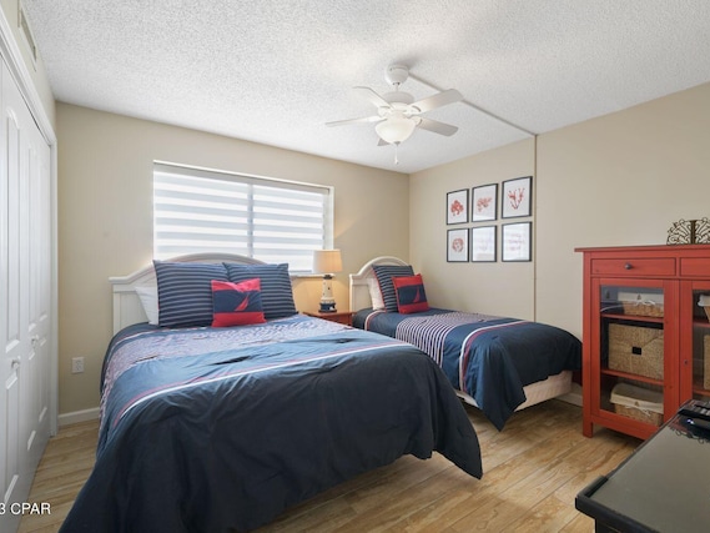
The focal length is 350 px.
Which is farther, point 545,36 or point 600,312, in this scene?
point 600,312

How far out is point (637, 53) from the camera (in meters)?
2.03

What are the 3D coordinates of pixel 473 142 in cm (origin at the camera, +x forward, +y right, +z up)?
(352, 118, 123)

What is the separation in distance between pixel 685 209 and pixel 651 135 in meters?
0.60

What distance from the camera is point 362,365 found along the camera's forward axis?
1.75m

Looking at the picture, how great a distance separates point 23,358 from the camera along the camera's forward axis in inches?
66.9

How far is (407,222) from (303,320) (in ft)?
7.86

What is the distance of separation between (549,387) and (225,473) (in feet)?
8.05

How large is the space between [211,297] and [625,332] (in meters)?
2.96

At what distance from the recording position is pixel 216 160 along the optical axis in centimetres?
333

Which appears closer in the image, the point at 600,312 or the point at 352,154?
the point at 600,312

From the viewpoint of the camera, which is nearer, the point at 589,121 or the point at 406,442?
the point at 406,442

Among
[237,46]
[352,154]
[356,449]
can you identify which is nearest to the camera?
[356,449]

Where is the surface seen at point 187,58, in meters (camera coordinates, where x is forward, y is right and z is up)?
(2.11, -1.00, 1.24)

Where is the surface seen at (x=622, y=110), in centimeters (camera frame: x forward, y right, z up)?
(276, 209, 122)

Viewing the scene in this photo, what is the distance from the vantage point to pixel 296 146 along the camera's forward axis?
3.63 m

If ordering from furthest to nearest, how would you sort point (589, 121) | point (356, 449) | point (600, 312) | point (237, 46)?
point (589, 121) → point (600, 312) → point (237, 46) → point (356, 449)

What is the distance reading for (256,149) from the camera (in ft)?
11.6

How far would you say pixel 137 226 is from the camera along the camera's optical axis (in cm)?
298

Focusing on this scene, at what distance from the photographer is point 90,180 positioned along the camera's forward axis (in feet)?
9.08

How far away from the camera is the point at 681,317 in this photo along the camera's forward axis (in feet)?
6.91

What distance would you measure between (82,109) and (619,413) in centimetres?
450

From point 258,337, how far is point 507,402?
174 cm
